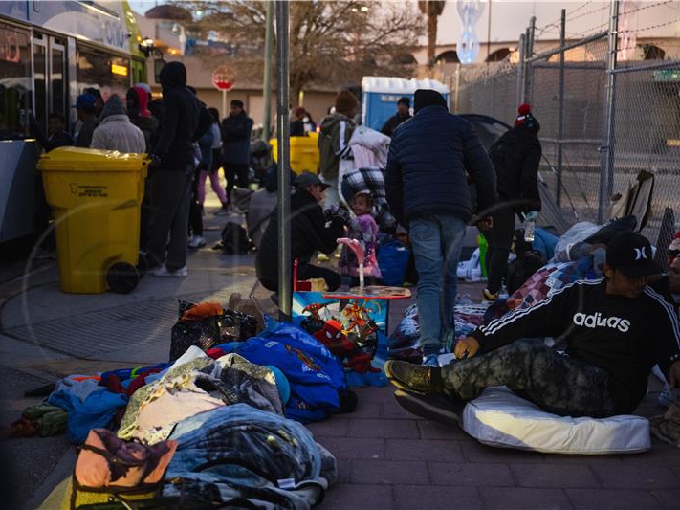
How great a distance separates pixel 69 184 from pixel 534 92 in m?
7.20

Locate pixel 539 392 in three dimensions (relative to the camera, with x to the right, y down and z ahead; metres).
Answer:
(1.01, 0.70, 5.07)

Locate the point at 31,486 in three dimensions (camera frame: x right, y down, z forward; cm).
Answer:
(-144, 108, 465)

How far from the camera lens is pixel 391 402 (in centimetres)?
603

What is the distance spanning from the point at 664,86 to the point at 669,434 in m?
4.72

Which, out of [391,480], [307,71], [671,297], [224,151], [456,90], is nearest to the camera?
[391,480]

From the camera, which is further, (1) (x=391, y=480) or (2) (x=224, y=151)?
(2) (x=224, y=151)

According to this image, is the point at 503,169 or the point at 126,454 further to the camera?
the point at 503,169

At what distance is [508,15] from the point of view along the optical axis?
53210mm

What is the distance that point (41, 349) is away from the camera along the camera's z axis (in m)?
7.49

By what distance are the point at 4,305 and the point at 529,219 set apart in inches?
194

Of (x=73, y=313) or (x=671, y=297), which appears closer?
(x=671, y=297)

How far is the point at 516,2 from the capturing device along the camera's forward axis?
164 ft

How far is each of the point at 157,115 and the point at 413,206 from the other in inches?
279

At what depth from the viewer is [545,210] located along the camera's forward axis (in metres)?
12.0

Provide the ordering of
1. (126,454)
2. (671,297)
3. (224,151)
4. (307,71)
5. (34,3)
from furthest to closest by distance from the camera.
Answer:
(307,71) > (224,151) > (34,3) > (671,297) > (126,454)

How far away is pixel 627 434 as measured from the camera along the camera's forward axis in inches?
196

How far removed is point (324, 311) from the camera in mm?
6753

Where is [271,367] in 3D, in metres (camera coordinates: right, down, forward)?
(-0.37, 0.60, 5.36)

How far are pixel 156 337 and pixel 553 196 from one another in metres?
7.11

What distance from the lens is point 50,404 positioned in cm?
558

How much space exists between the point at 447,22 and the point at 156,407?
46.0 meters

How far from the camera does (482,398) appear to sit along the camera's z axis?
17.2 ft
